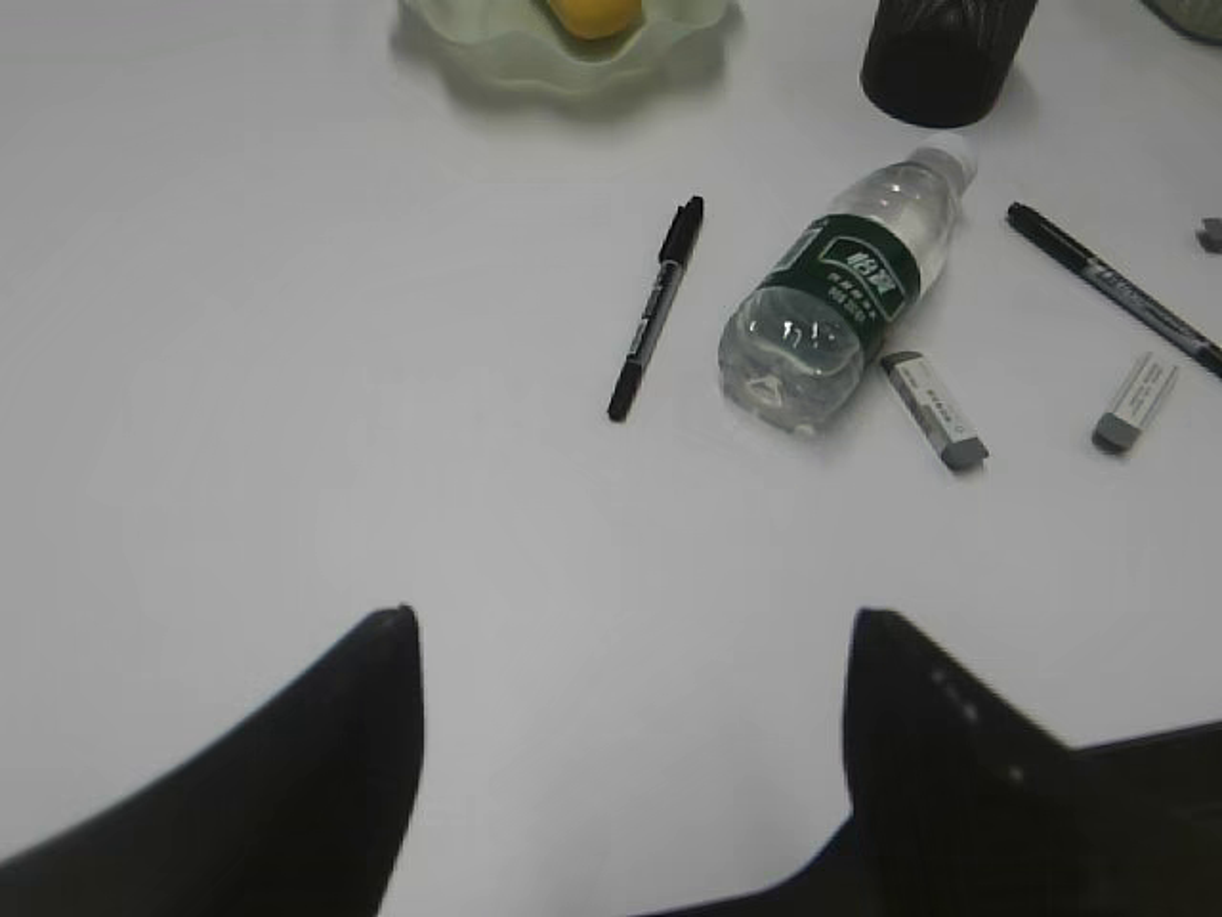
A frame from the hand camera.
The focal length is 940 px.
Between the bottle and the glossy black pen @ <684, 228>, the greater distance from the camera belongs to the glossy black pen.
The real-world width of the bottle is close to 5 cm.
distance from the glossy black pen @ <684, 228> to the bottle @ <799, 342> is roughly 11 cm
